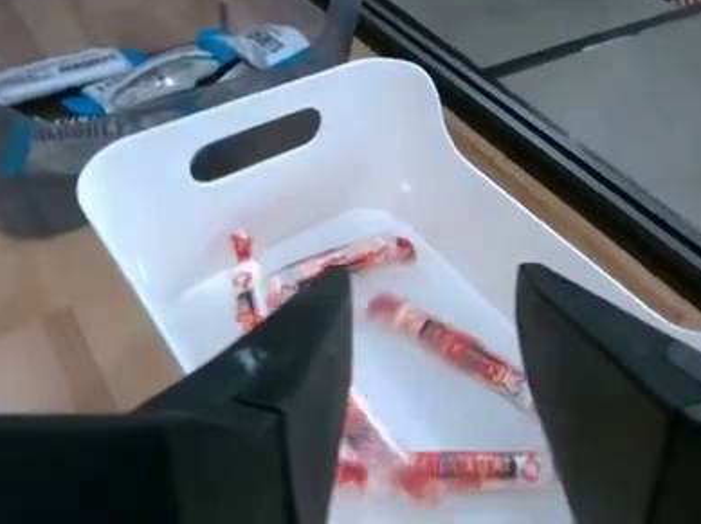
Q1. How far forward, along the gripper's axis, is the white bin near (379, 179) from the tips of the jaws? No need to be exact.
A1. 16 centimeters

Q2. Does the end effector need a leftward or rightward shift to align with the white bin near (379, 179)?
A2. Left

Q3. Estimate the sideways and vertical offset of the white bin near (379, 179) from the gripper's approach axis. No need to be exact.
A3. Left by 2 centimeters / down by 3 centimeters

